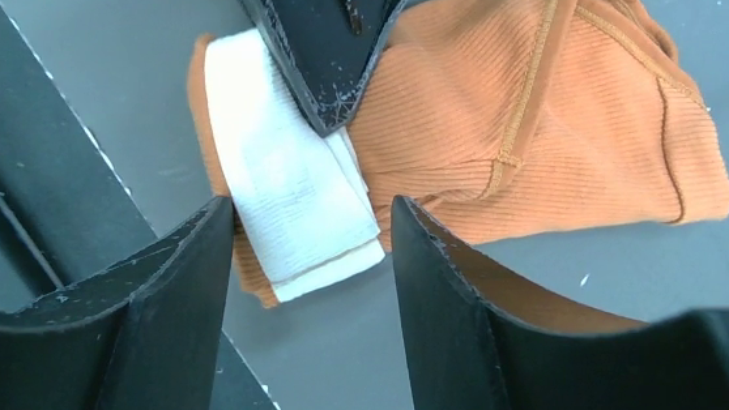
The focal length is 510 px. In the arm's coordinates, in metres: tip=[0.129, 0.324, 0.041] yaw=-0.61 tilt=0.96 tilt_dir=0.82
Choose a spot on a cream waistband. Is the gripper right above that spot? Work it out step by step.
Cream waistband: at (293, 174)
Going straight down, the gripper lands at: (311, 207)
Error right in the image ≈ -0.005 m
Error up in the image ≈ 0.010 m
Image right, in the arm's axes = (cos(yaw), sin(yaw)) = (cos(-0.61), sin(-0.61)) = (0.820, -0.573)
Image up, in the arm's axes = (-sin(yaw), cos(yaw)) = (0.573, 0.820)
Move = error right × image right + error up × image up = -0.005 × (0.820, -0.573) + 0.010 × (0.573, 0.820) = (0.002, 0.011) m
Target = tip + move = (0.129, 0.324) + (0.002, 0.011) = (0.131, 0.335) m
Length of the move = √(0.002² + 0.011²) = 0.011 m
Lined up (within 0.02 m)? 0.011 < 0.02, so yes
